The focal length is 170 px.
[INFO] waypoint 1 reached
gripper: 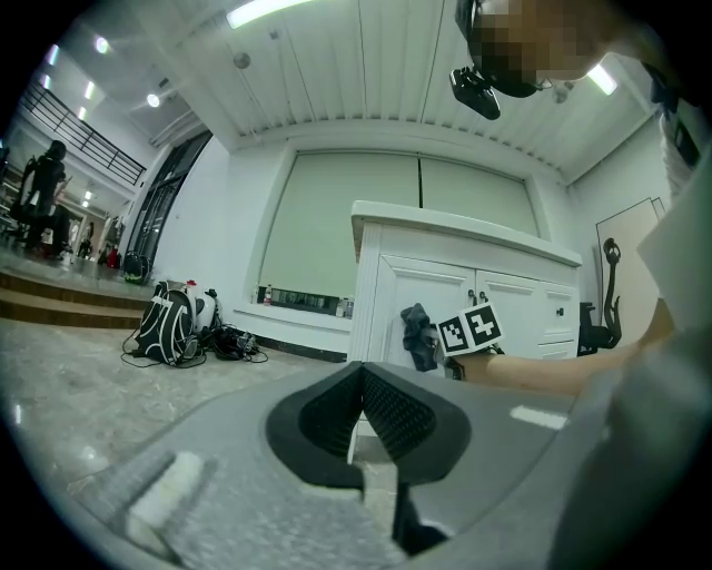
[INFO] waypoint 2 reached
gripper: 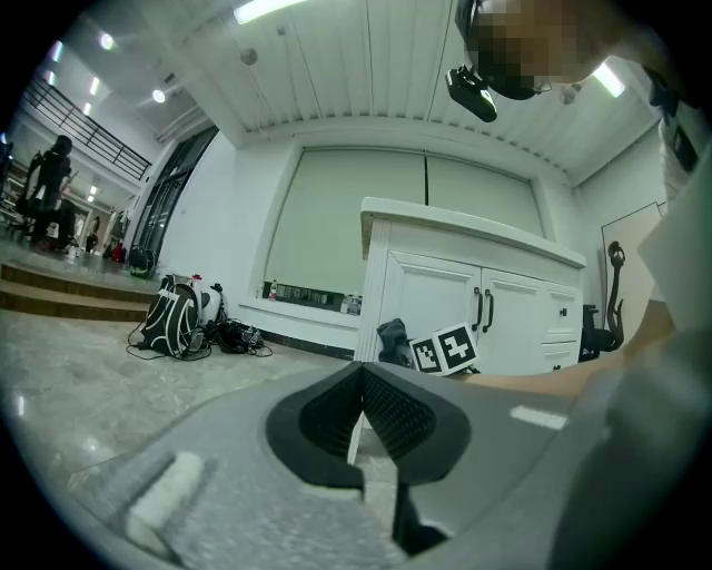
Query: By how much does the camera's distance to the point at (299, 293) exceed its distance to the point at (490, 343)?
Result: 129 cm
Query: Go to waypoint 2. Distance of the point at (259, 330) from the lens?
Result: 149 cm
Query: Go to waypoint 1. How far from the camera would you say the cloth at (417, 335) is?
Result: 37 cm
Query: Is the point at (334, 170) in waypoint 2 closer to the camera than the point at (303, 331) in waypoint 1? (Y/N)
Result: N
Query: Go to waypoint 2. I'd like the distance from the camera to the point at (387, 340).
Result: 36 cm
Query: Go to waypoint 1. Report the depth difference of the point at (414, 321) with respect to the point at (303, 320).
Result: -109 cm
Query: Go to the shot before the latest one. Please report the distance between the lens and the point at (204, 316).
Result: 119 cm
